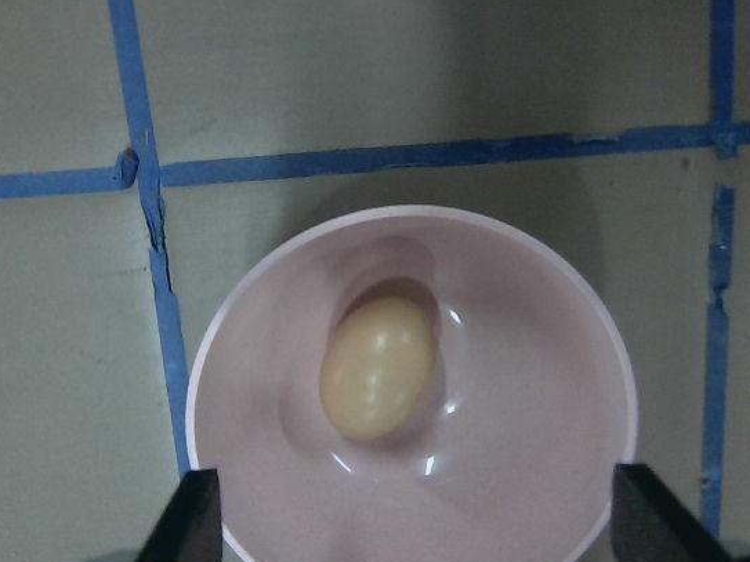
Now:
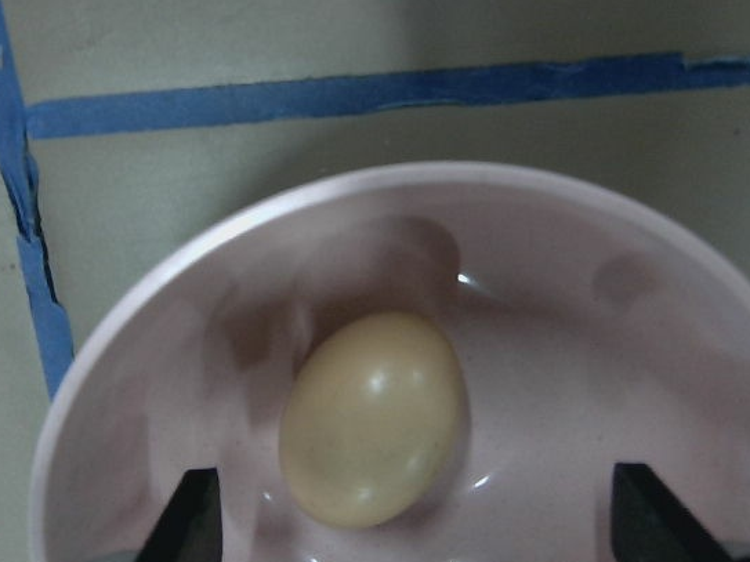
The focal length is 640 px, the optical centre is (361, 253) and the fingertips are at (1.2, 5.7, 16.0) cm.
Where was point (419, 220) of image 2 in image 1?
[407, 239]
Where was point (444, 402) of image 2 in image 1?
[422, 356]
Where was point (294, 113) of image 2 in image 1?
[328, 171]
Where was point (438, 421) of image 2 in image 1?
[417, 366]
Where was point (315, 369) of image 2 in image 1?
[342, 333]
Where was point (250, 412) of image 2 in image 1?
[301, 362]
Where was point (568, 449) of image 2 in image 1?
[499, 388]
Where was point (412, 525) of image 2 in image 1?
[404, 438]
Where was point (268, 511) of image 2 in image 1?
[312, 427]
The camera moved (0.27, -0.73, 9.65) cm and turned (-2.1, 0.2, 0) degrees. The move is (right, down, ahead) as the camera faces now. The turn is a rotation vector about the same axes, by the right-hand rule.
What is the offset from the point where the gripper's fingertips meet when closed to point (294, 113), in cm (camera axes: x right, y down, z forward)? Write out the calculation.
Match in image 1: (328, 171)
Lens distortion: small
Without the rotation = (328, 171) rotated by (2.1, -0.2, 0) degrees = (326, 147)
Shift in y = 147 - 113 = 34 px
Pixels from centre = 147 - 253 = -106 px
Depth = (focal length * move down - pixels from centre * move ahead) / shift = (640 * (-0.73) - (-106) * 9.65) / 34 = (-467.2 - (-1022.9)) / 34 = 555.7 / 34 = 16.3 cm
Right of the camera = (x - centre x) * depth / focal length = (294 - 361) * 16.3 / 640 = -1.7 cm
Down from the camera = (y - centre y) * depth / focal length = (113 - 253) * 16.3 / 640 = -3.6 cm
Offset = (right, down, depth) - fingertips = (-1.7, -3.6, 16.3) - (1.2, 5.7, 16.0) = (-2.9, -9.3, 0.3) cm
Between the fingers? no
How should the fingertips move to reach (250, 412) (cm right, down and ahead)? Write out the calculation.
Match in image 1: (301, 362)
Lens distortion: small
Without the rotation = (301, 362) rotated by (2.1, -0.2, 0) degrees = (299, 338)
Shift in y = 338 - 412 = -74 px
Pixels from centre = 338 - 253 = 85 px
Depth = (focal length * move down - pixels from centre * move ahead) / shift = (640 * (-0.73) - 85 * 9.65) / (-74) = (-467.2 - 820.25) / (-74) = -1287.45 / (-74) = 17.4 cm
Right of the camera = (x - centre x) * depth / focal length = (250 - 361) * 17.4 / 640 = -3.0 cm
Down from the camera = (y - centre y) * depth / focal length = (412 - 253) * 17.4 / 640 = 4.3 cm
Offset = (right, down, depth) - fingertips = (-3.0, 4.3, 17.4) - (1.2, 5.7, 16.0) = (-4.2, -1.4, 1.4) cm
Between the fingers? maybe
